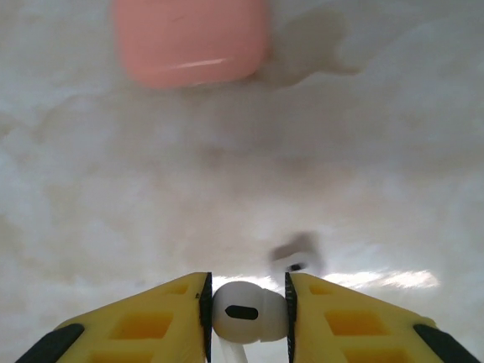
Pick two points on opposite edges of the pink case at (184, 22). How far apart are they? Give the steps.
True size ≈ 5.8 cm
Edges: (116, 30), (268, 13)
Size in the image = √((268 - 116)² + (30 - 13)²) = 153 px
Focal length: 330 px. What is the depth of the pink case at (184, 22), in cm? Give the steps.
Depth = focal length · true size / size in the image = 330 · 5.8 / 153 = 12.5 cm
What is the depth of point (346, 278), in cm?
14.6
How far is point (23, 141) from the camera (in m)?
0.161
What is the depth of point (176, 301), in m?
0.073
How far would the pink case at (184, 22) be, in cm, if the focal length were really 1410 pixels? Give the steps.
Depth = focal length · true size / size in the image = 1410 · 5.8 / 153 = 53.5 cm
